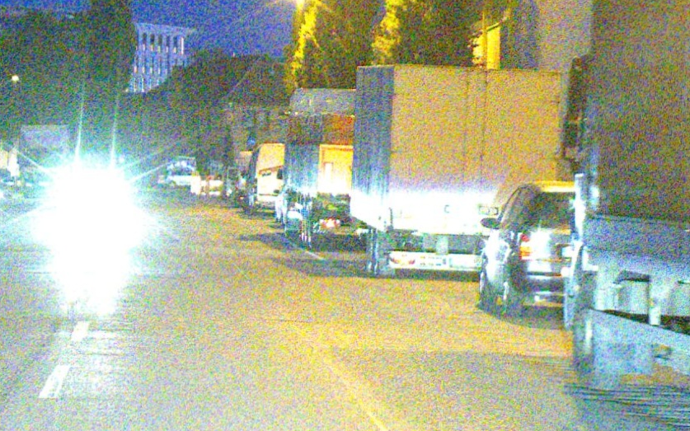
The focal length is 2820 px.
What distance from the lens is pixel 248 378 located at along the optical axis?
69.5 ft

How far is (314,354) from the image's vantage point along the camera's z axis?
2475cm

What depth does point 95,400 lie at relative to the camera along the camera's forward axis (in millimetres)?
18589

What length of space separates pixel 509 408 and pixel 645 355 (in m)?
2.07

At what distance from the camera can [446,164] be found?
42.9 m

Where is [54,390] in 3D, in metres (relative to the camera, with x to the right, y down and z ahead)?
(-1.99, 1.19, 19.31)

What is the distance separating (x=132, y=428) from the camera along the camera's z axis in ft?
54.4

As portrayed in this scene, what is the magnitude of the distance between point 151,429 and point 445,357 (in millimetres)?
9008

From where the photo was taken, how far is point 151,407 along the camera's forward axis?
18.0 meters

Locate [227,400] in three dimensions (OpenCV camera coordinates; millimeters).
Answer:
(-794, 1233, 18982)

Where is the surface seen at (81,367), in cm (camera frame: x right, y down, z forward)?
(-203, 117, 2176)

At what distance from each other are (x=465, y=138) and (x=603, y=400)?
22692 mm

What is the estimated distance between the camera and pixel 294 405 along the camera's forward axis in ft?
61.6

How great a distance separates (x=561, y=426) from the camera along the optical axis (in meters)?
17.9

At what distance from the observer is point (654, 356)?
2082 centimetres
